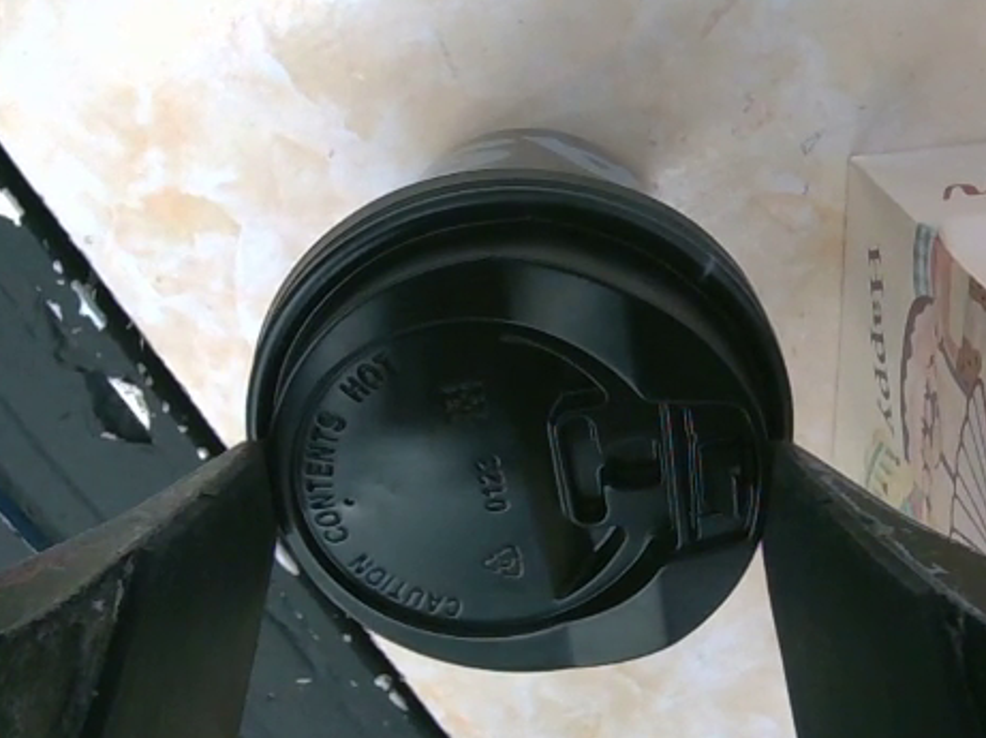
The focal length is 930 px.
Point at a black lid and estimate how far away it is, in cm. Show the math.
Location: (522, 396)
Opposite edges: (253, 421), (788, 421)
Apparent span = 788 - 253 = 535 px
Actual span ≈ 8.1 cm
Distance = focal length · actual span / apparent span = 930 · 8.1 / 535 = 14.1 cm
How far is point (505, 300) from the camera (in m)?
0.127
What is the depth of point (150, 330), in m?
0.245
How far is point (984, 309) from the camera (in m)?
0.159
